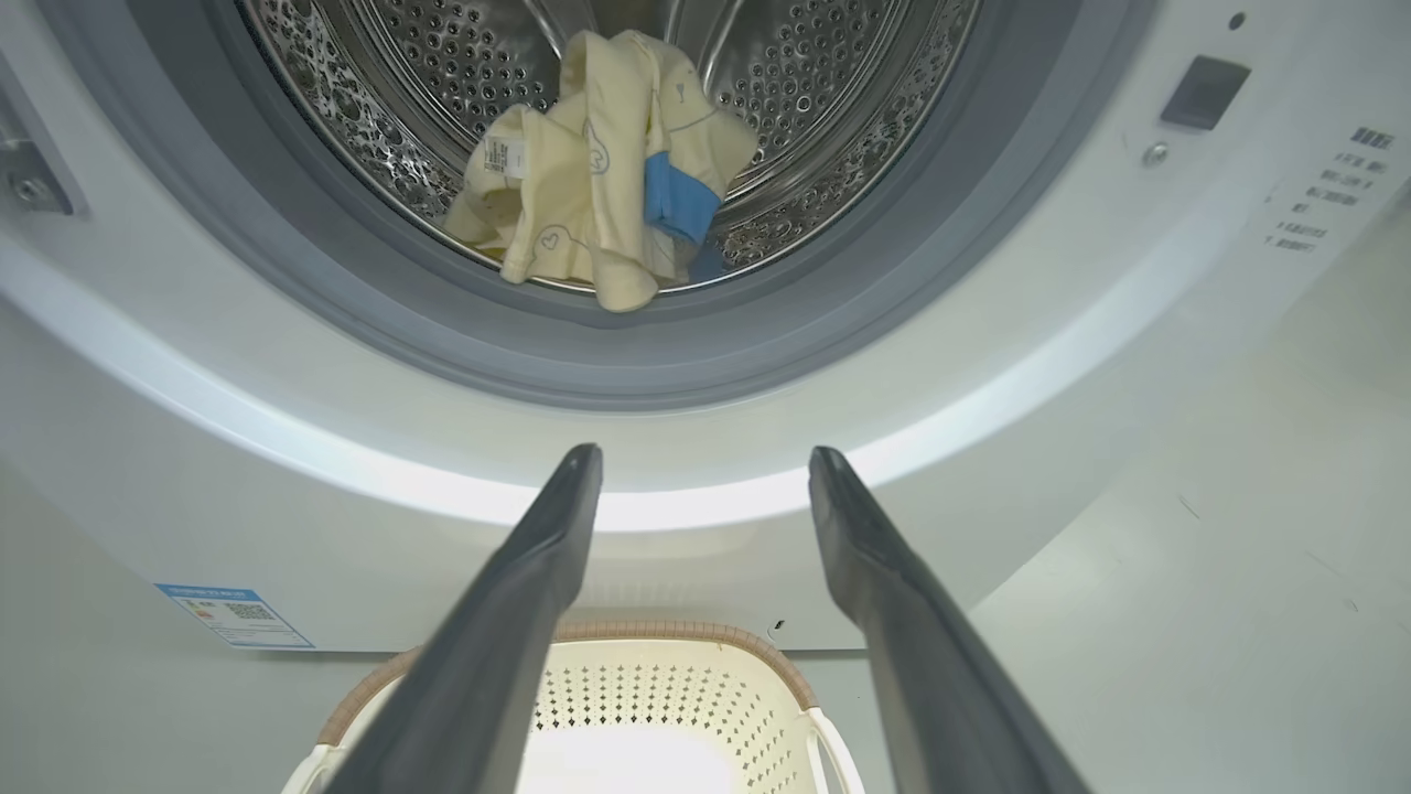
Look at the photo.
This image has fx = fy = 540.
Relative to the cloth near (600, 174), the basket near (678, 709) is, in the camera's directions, 0.03 m to the right, 0.35 m down and 0.15 m forward.
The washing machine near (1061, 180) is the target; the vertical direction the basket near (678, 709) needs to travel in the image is up.
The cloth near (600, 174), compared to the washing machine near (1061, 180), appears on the left side in the image.
